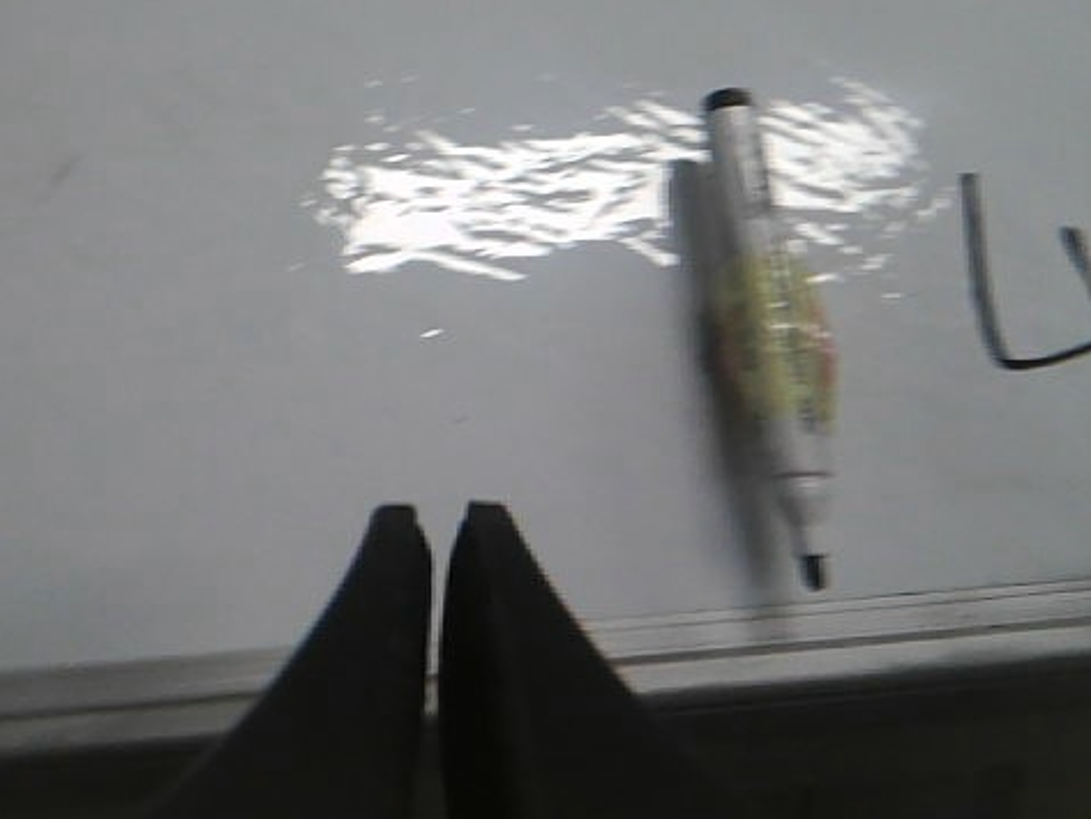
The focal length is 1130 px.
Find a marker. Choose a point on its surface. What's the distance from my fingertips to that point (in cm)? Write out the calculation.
Where the fingertips would meet: pixel (435, 586), depth ≈ 11.6 cm
Marker: pixel (769, 319), depth ≈ 28.1 cm
Ahead = object depth − fingertip depth = 28.1 − 11.6 = 16.5 cm
Right of the fingertips ≈ 8.2 cm
Down from the fingertips ≈ -1.9 cm
Distance = √(ahead² + right² + down²) = √(16.5² + 8.2² + (-1.9)²) = 18.5 cm
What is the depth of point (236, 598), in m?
0.273
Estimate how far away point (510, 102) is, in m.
0.329
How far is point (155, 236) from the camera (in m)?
0.305
